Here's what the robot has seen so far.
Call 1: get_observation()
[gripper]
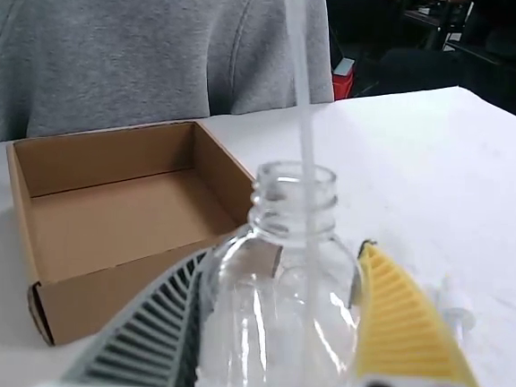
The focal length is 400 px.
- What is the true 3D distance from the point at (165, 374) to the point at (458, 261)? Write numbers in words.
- thirty-six centimetres
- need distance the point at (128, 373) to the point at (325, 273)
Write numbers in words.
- six centimetres
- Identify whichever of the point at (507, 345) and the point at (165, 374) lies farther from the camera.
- the point at (507, 345)
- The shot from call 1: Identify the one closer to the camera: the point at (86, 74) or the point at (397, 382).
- the point at (397, 382)
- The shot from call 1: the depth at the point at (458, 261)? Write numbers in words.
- thirty-eight centimetres
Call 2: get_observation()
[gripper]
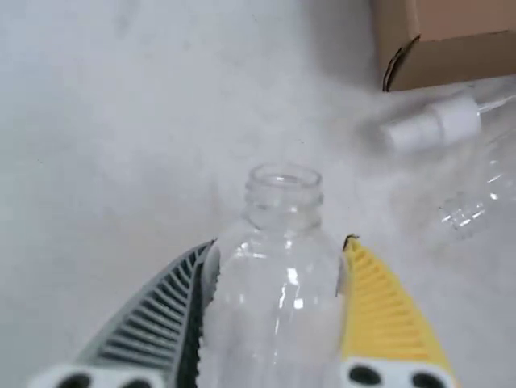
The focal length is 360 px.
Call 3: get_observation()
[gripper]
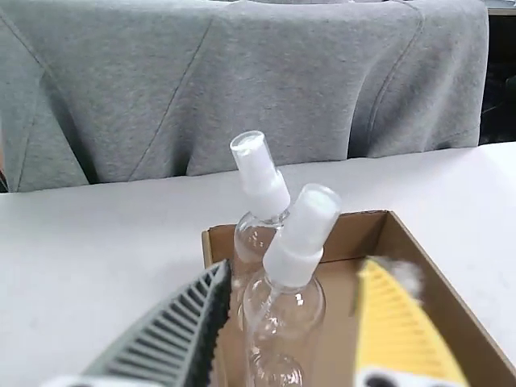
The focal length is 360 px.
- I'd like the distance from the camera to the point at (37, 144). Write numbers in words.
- thirty-eight centimetres
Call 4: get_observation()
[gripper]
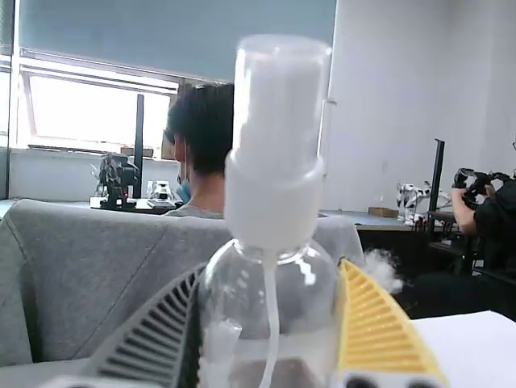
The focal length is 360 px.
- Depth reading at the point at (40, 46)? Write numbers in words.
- two hundred fifty centimetres
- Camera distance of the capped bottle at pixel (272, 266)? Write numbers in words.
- nine centimetres
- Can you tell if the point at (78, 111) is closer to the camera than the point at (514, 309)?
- no
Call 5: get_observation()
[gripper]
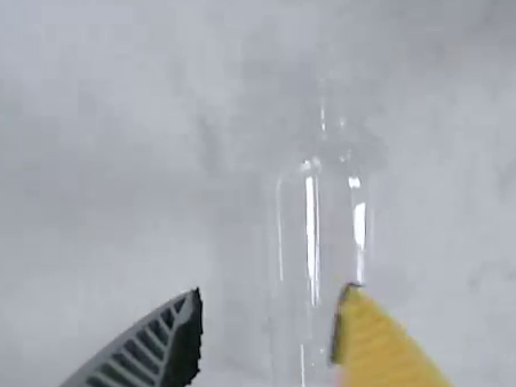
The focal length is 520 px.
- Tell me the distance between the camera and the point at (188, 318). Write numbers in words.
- eleven centimetres
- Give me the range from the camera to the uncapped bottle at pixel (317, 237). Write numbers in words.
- eighteen centimetres
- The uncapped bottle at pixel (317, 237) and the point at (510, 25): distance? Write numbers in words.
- nine centimetres
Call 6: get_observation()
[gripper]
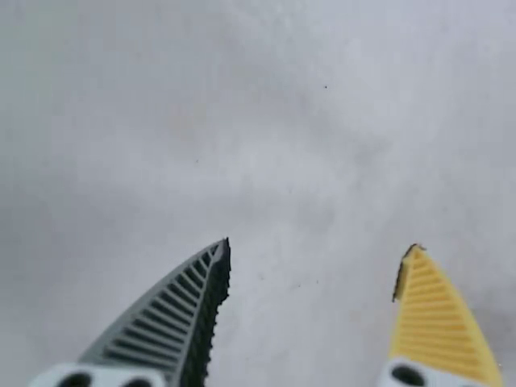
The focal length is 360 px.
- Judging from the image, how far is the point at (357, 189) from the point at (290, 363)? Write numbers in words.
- nine centimetres
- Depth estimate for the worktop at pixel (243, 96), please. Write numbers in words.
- sixteen centimetres
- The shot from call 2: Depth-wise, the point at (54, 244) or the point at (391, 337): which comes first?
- the point at (391, 337)
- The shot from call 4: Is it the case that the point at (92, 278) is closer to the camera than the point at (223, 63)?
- yes
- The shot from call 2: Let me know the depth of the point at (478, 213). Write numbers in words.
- eighteen centimetres
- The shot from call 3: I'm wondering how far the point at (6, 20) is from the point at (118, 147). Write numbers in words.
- fifteen centimetres
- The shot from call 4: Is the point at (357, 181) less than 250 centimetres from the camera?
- no
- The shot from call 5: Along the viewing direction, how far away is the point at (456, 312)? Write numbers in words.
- eighteen centimetres
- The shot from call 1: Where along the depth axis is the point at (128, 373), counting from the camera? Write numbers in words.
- eight centimetres
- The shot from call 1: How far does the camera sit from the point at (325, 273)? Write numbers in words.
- eleven centimetres
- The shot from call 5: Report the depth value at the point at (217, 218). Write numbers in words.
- eighteen centimetres
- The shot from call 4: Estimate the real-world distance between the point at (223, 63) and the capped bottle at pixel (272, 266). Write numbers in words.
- two hundred eighty-eight centimetres
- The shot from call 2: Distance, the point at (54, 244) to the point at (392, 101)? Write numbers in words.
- twenty centimetres
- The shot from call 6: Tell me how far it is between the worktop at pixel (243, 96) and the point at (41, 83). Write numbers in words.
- eight centimetres
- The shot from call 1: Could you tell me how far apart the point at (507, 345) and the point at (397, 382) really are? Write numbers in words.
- thirty centimetres
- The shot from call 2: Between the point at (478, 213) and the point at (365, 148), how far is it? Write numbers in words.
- six centimetres
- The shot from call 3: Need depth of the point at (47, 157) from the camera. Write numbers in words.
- thirty-nine centimetres
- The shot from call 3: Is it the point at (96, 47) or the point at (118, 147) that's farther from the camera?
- the point at (118, 147)
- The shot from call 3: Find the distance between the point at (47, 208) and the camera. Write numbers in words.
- thirty-eight centimetres
